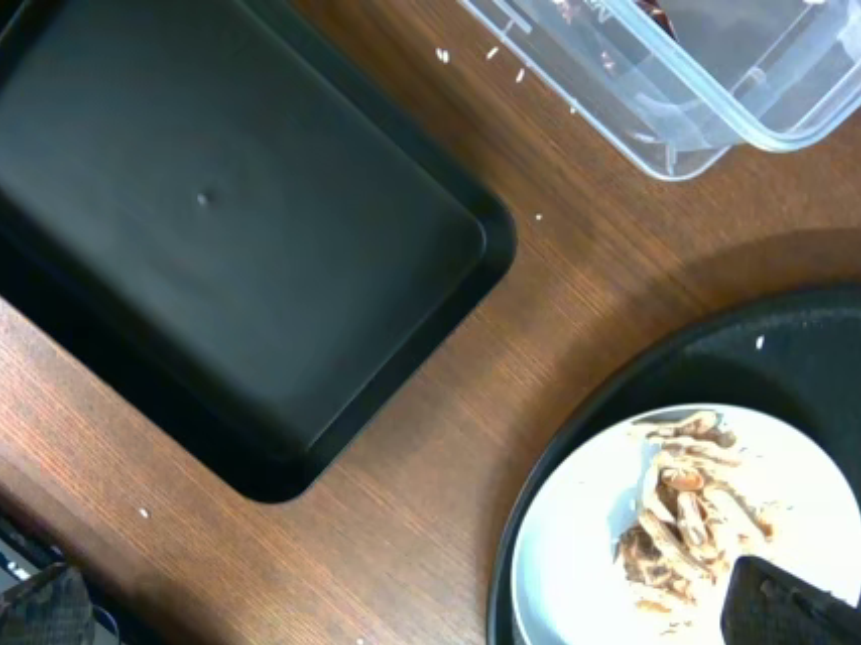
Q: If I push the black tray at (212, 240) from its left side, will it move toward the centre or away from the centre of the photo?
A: toward the centre
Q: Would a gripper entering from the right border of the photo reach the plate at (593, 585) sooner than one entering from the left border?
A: yes
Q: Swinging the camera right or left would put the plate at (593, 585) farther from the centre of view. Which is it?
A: left
